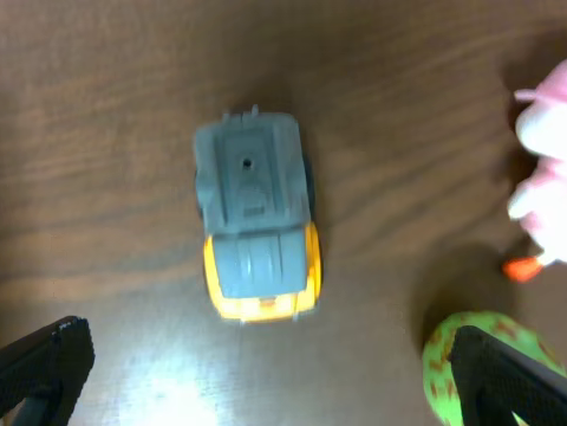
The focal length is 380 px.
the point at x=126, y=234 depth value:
0.226 meters.
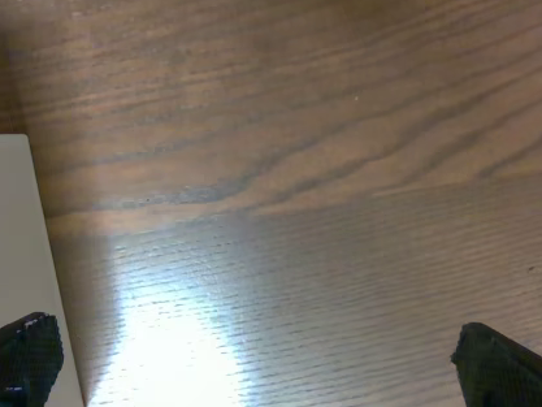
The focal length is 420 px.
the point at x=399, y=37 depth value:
0.249 meters.
